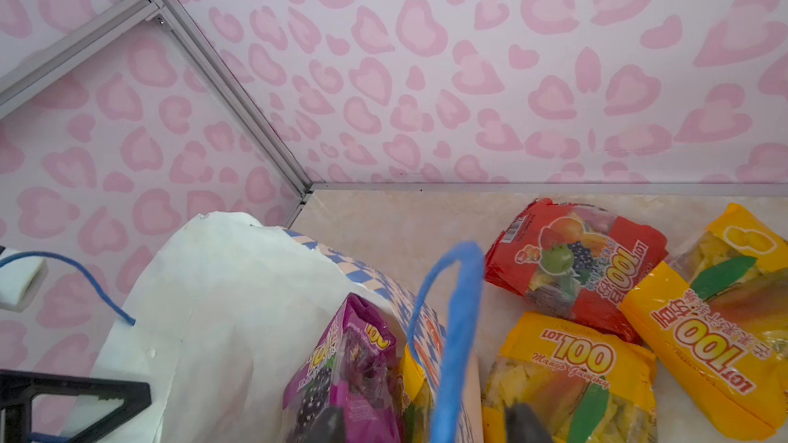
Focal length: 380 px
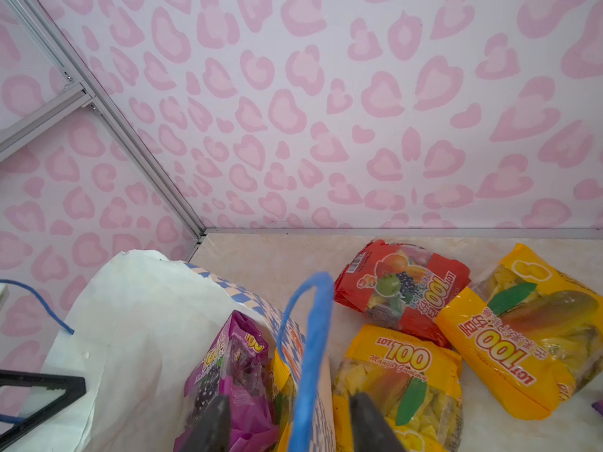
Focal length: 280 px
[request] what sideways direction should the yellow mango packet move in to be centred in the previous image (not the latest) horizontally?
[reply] Left
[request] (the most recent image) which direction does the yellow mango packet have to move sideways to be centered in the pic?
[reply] Left
